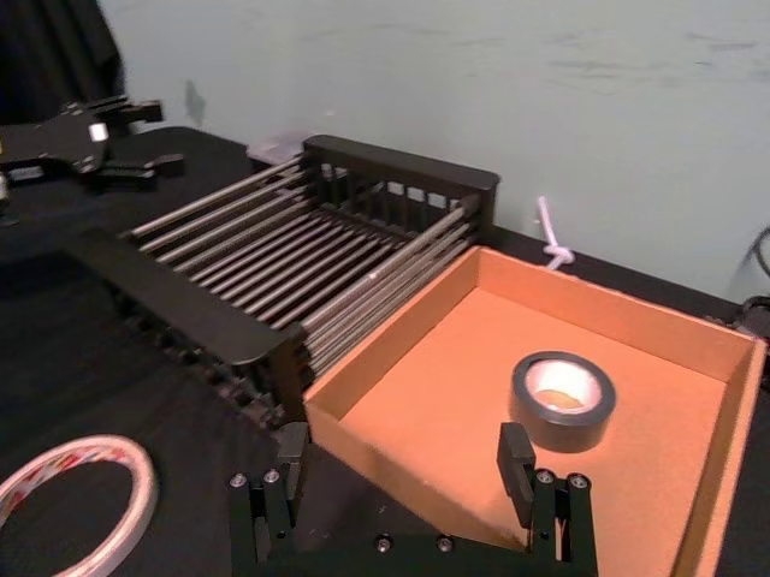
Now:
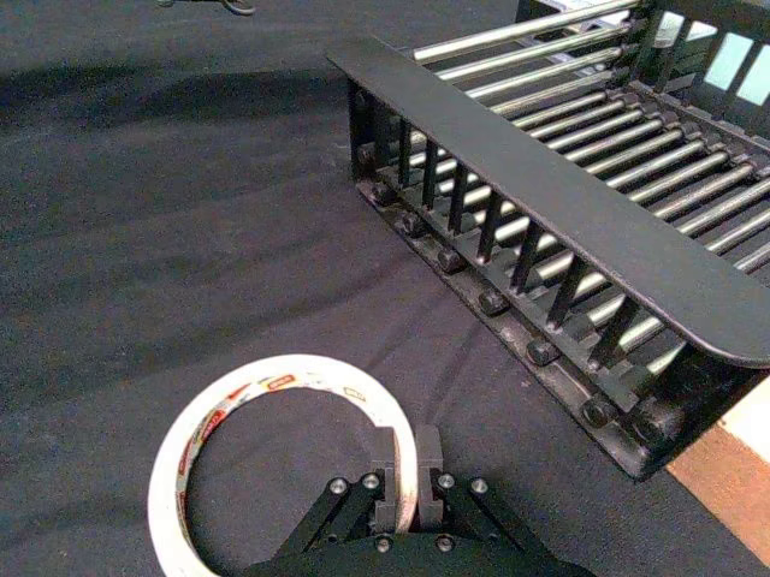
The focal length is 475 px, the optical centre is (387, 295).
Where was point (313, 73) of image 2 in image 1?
hidden
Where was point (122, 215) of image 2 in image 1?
out of view
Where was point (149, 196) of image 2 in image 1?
out of view
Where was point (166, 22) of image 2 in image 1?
out of view
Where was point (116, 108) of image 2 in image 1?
out of view
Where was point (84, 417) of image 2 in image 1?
out of view
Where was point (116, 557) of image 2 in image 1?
out of view
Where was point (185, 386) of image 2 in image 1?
out of view
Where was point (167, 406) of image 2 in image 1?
out of view
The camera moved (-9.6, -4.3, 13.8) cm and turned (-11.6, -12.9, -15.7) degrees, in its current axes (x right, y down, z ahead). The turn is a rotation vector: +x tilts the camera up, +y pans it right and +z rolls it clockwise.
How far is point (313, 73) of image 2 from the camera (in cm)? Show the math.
In image 1: hidden, so can't triangulate
Estimated depth ≈ 41.0 cm
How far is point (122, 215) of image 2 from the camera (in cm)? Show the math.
In image 1: out of view, so can't triangulate
Estimated depth ≈ 27.8 cm
